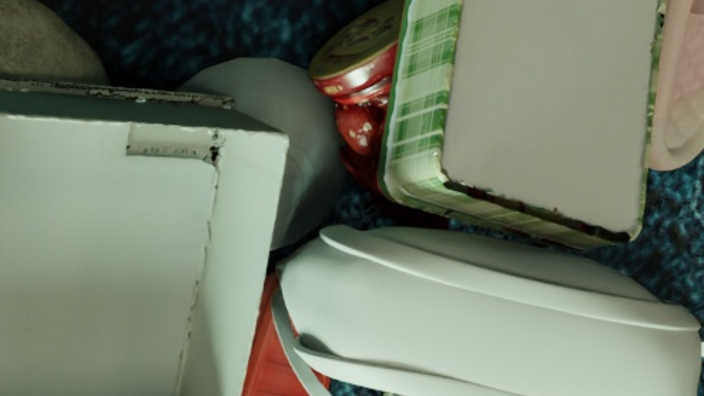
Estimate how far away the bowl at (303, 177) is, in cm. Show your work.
Edge pixels: (224, 61), (318, 227)
Real size ≈ 9.6 cm
Size in the image = √((318 − 224)² + (227 − 61)²) = 191 px
Focal length ≈ 1310 px
Depth = focal length × real size ÷ size in the image = 1310 × 9.6 ÷ 191 = 65.8 cm
